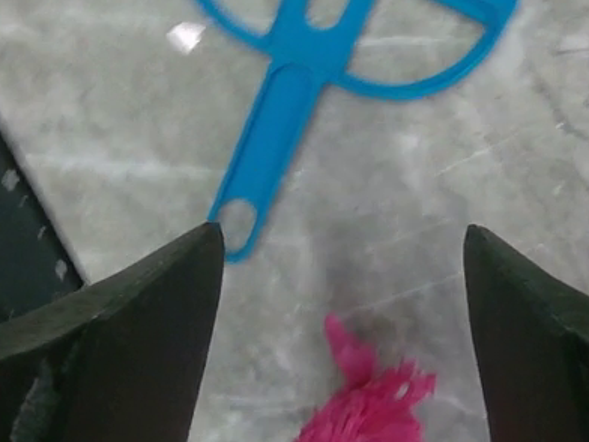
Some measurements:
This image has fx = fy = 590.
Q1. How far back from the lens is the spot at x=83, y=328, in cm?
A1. 8.8 cm

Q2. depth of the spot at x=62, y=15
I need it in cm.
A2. 19.4 cm

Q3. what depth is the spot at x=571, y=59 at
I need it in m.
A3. 0.182 m

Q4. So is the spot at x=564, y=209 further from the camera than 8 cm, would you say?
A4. yes

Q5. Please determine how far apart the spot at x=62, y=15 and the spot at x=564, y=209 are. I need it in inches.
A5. 7.2 in

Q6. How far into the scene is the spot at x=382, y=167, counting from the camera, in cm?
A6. 20.5 cm

